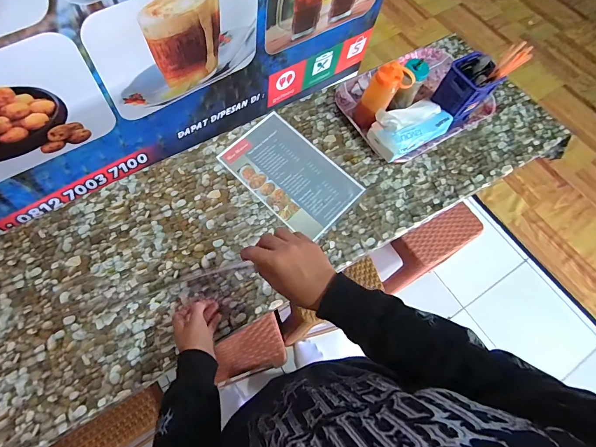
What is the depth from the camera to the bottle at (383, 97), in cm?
86.9
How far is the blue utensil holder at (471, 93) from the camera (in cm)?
89.6
